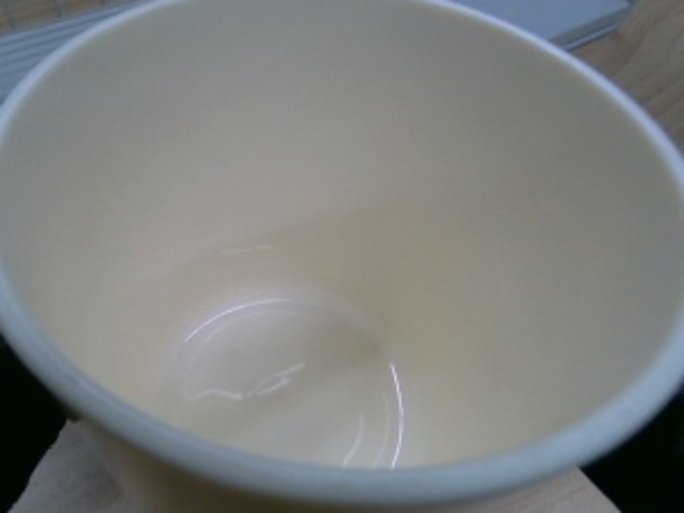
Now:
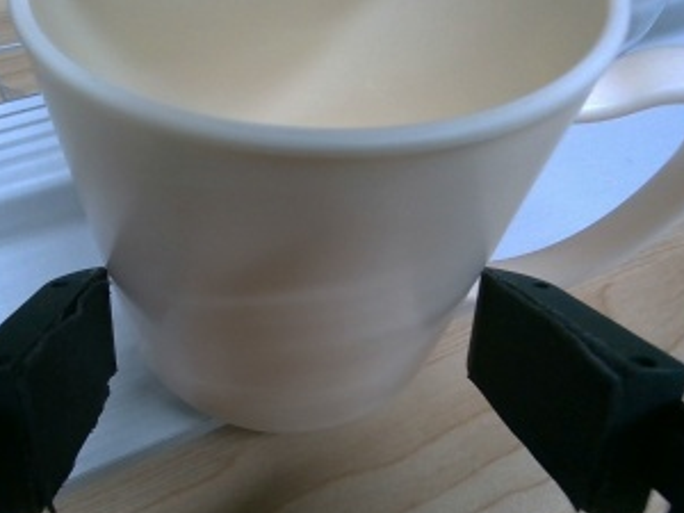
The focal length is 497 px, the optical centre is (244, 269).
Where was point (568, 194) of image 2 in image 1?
hidden
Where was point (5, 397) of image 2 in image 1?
on the gripper
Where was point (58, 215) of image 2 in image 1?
hidden
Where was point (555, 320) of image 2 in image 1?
on the gripper
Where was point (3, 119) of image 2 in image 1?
out of view
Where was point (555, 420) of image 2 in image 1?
on the gripper
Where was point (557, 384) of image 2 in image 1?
on the gripper
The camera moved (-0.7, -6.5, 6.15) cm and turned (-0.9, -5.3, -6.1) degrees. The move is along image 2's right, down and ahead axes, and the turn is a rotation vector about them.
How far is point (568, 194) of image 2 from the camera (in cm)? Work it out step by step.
Match in image 1: hidden, so can't triangulate
Depth by eye ≈ 16.8 cm
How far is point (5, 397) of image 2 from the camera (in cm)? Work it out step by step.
Match in image 1: it moves with the camera, so can't triangulate
Depth by eye ≈ 6.3 cm
